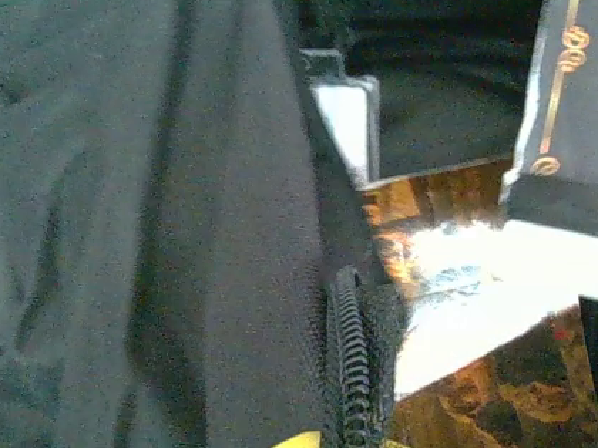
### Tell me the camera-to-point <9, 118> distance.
31.1 cm

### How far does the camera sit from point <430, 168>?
31.4 cm

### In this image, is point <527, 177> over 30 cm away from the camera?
nope

